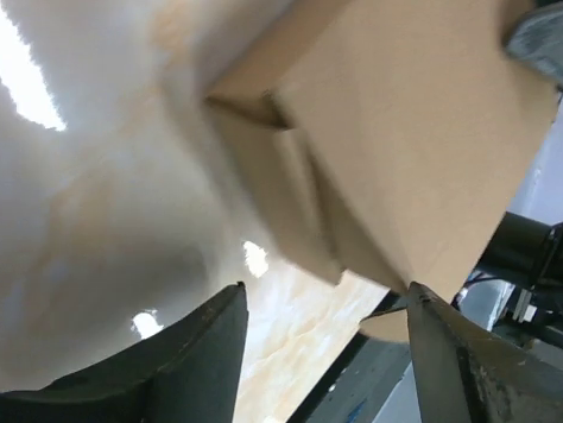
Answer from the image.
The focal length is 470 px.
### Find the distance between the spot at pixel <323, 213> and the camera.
13.5 cm

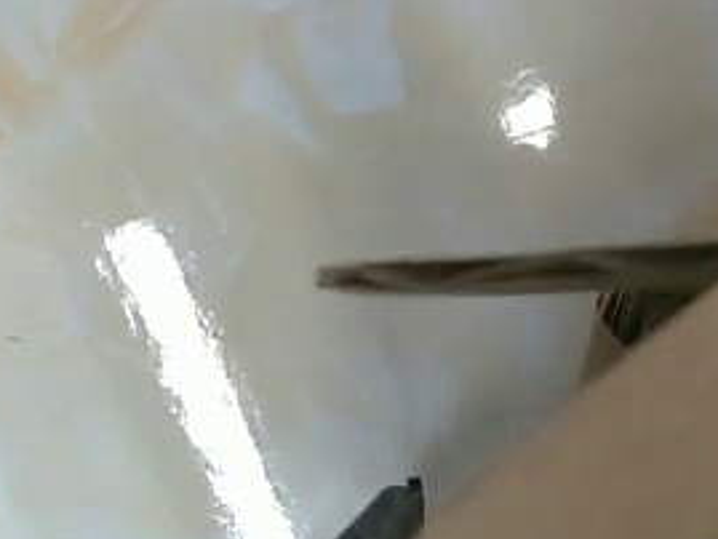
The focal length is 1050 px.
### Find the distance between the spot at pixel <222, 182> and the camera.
15.0 cm

